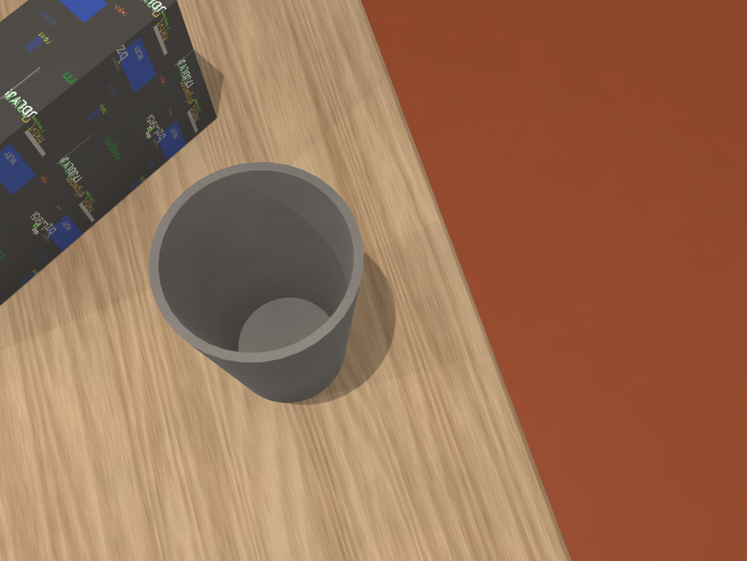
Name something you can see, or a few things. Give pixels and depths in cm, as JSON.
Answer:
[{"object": "cup", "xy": [261, 276], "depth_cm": 35.8}]

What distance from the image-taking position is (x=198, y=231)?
1.005ft

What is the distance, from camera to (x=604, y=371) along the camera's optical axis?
131.6cm

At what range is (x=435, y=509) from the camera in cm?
35.3

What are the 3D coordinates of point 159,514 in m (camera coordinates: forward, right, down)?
(0.354, -0.083, 0.091)

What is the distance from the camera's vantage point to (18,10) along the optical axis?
13.11 inches

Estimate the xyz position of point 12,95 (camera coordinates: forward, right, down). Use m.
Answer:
(0.321, -0.127, -0.065)

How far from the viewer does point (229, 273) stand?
0.342 metres

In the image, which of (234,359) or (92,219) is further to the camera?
(92,219)

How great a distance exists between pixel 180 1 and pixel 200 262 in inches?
6.97

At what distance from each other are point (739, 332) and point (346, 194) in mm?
1087

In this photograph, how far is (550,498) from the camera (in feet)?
4.120

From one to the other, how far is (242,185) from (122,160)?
10.2 centimetres

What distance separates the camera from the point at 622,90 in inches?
58.06

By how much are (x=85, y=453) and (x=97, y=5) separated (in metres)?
0.172

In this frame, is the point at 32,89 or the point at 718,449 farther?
the point at 718,449

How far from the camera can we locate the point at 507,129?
145.3 cm

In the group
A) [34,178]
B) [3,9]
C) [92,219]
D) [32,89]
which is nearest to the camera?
[32,89]
